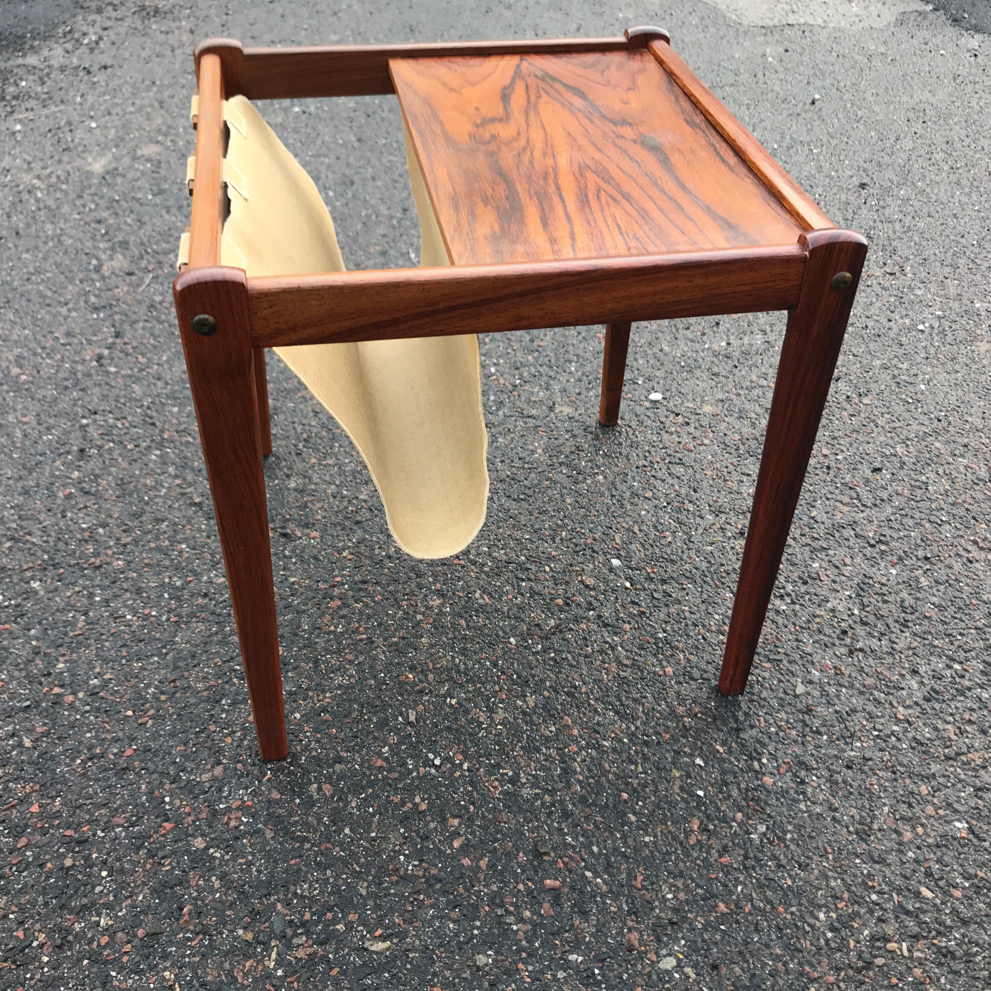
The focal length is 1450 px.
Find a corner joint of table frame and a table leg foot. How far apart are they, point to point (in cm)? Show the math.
Corner joint of table frame: at (205, 288), depth ≈ 109.8 cm
Table leg foot: at (237, 478), depth ≈ 119.8 cm
Gap across the image ≈ 14.2 cm
Depth gap = 119.8 - 109.8 = 10.0 cm
Distance = √(gap across the image² + depth gap²) = √(14.2² + 10.0²) = 17.4 cm
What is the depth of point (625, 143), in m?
1.388
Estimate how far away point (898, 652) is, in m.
1.567
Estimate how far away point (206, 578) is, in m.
1.649
